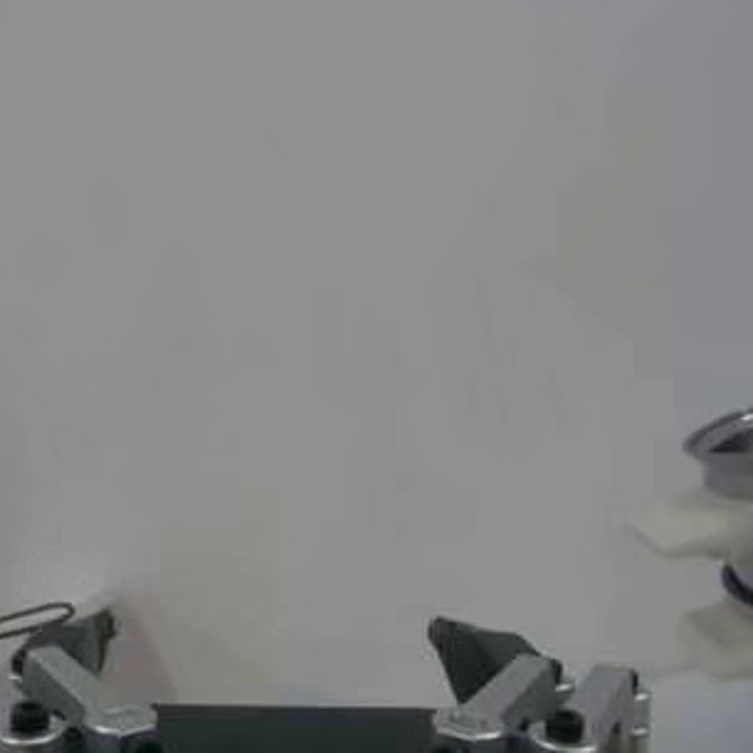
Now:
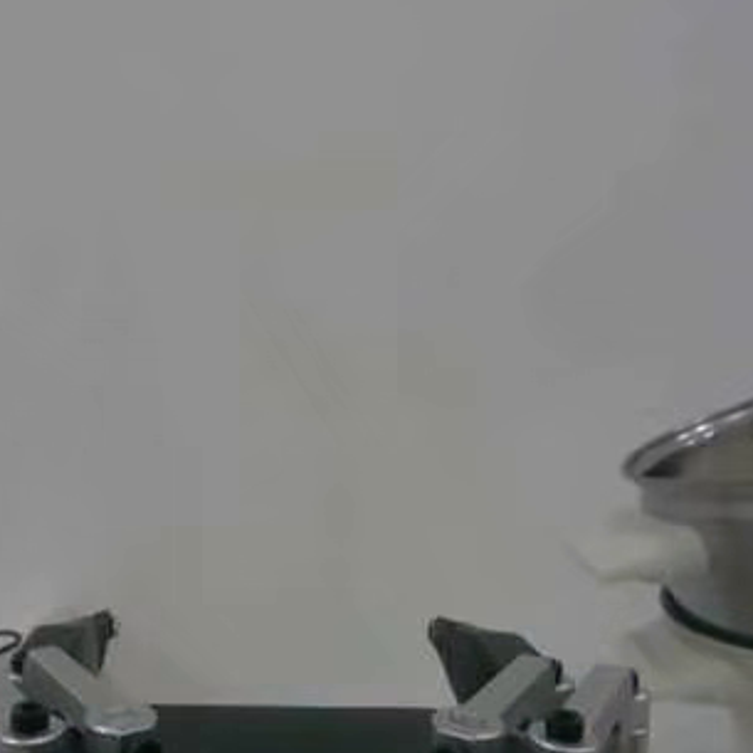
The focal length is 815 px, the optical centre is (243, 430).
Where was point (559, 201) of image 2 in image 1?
[617, 181]
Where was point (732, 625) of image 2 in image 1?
out of view
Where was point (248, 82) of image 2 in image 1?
[302, 63]
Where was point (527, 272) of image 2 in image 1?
[582, 254]
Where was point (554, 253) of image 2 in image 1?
[611, 234]
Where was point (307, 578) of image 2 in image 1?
[354, 559]
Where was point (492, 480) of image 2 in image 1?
[544, 463]
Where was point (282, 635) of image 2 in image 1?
[329, 615]
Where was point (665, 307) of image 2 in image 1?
[725, 289]
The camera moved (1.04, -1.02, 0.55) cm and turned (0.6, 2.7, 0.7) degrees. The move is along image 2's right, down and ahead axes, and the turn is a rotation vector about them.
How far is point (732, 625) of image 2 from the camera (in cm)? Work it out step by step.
Match in image 1: out of view, so can't triangulate
Estimated depth: about 35.4 cm
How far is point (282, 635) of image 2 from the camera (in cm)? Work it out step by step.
Match in image 1: (329, 615)
Lens distortion: small
Corrected for the turn = (329, 615) rotated by (-0.6, -2.7, -0.7) degrees = (293, 622)
Shift in y = 622 - 635 = -13 px
Pixels from centre = 622 - 430 = 192 px
Depth = (focal length * move down - pixels from centre * move ahead) / shift = (815 * (-1.02) - 192 * 0.55) / (-13) = (-831.3 - 105.6) / (-13) = -936.9 / (-13) = 72.1 cm
